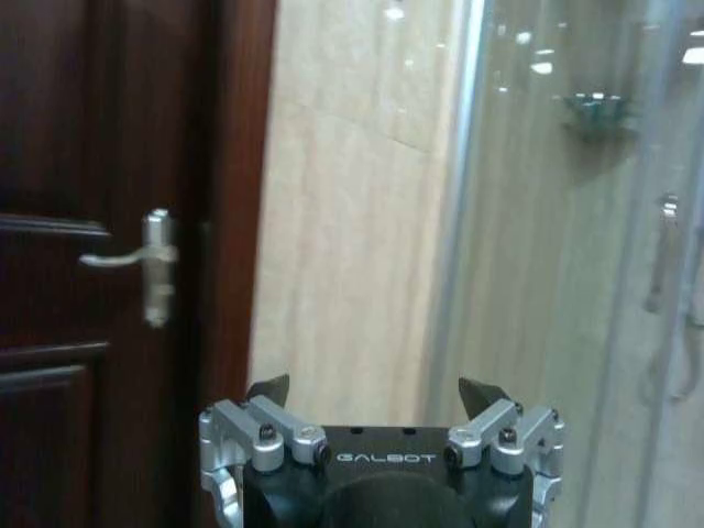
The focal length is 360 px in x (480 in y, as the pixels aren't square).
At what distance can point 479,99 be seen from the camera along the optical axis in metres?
0.887

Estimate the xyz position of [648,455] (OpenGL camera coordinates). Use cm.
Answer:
(53.7, -26.6, -66.8)

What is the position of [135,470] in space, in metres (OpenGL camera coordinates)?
(-0.393, -0.269, -0.624)

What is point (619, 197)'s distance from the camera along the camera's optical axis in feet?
2.220

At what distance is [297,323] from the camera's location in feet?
2.245

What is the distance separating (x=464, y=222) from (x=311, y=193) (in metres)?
0.420

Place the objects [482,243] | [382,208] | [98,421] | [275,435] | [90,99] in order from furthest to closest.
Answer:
[482,243]
[382,208]
[98,421]
[90,99]
[275,435]

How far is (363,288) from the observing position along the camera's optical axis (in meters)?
0.780

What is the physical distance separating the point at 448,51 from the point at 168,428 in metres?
0.853

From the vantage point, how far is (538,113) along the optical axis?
2.613ft

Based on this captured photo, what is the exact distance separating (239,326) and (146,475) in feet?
0.931

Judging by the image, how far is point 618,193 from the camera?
2.228ft

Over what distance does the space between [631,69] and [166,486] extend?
1.049 metres

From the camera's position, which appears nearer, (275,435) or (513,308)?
(275,435)

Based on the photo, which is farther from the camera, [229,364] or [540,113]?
[540,113]

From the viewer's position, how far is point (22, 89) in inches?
18.79

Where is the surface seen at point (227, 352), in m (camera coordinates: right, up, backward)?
(-0.214, -0.105, -0.578)

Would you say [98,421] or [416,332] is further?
[416,332]

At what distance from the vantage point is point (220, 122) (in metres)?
0.558

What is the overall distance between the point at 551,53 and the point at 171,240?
2.695ft

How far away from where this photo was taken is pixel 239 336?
586mm

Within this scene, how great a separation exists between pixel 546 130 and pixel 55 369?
3.151 ft

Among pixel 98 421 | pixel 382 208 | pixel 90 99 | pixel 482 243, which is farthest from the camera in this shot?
pixel 482 243
